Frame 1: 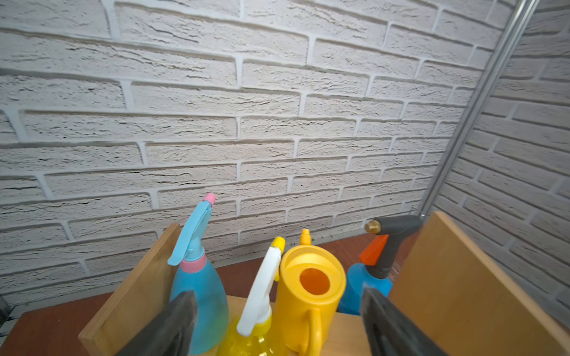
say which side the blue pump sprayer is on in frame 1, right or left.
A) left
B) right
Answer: A)
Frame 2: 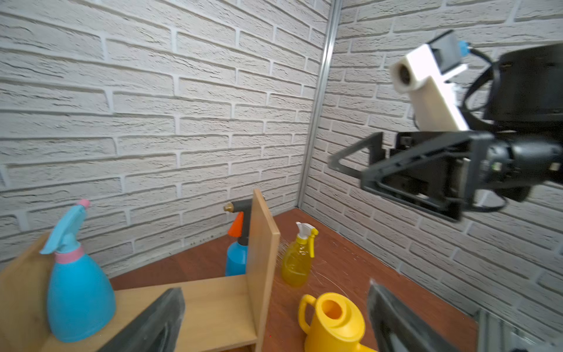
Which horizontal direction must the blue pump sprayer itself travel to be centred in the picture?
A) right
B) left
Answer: A)
